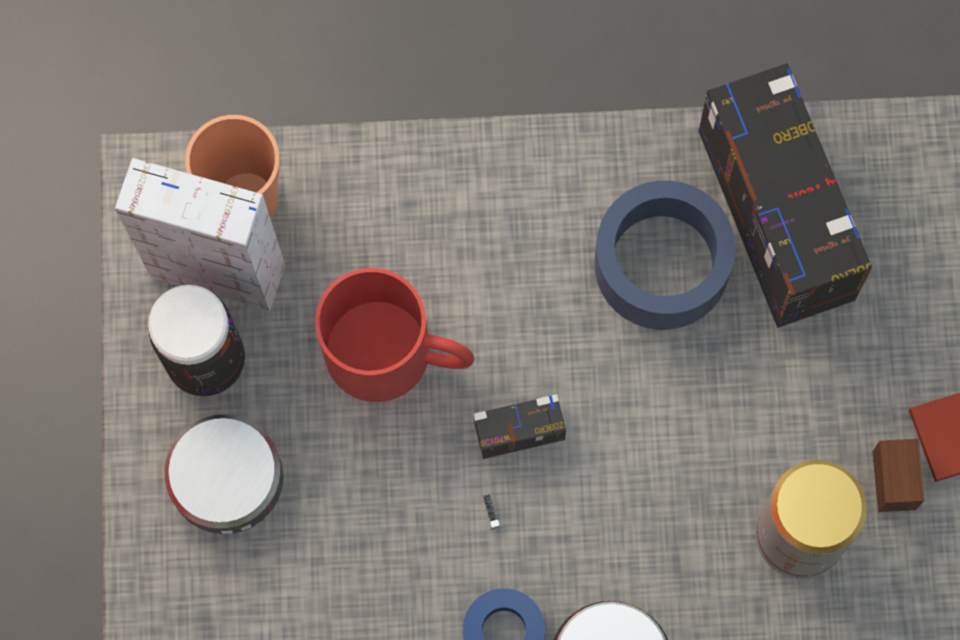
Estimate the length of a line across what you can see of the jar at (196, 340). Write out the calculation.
Physical size ≈ 6.0 cm
Endpoints: (159, 359), (233, 322)
Apparent size = √((233 − 159)² + (359 − 322)²) = 83 px
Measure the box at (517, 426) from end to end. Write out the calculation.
Physical size ≈ 6.4 cm
Endpoints: (477, 436), (562, 416)
Apparent size = √((562 − 477)² + (436 − 416)²) = 87 px
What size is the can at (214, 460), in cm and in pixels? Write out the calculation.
Physical size ≈ 8.7 cm
Endpoints: (191, 425), (256, 523)
Apparent size = √((256 − 191)² + (523 − 425)²) = 118 px
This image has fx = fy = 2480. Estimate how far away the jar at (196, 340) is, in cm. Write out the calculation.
Distance = focal length × physical size ÷ apparent size = 2480 × 6.0 ÷ 83 = 179.3 cm
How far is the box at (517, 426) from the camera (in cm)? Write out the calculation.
Distance = focal length × physical size ÷ apparent size = 2480 × 6.4 ÷ 87 = 182.4 cm
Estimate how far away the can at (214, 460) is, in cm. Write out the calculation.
Distance = focal length × physical size ÷ apparent size = 2480 × 8.7 ÷ 118 = 182.8 cm
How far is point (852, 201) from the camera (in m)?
1.90
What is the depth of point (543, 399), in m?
1.82
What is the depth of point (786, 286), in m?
1.79
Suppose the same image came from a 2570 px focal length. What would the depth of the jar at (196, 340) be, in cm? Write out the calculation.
Distance = focal length × physical size ÷ apparent size = 2570 × 6.0 ÷ 83 = 185.8 cm
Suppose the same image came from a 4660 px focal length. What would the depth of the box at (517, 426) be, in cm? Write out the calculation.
Distance = focal length × physical size ÷ apparent size = 4660 × 6.4 ÷ 87 = 342.8 cm
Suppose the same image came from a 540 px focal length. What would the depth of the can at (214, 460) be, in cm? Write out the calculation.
Distance = focal length × physical size ÷ apparent size = 540 × 8.7 ÷ 118 = 39.8 cm
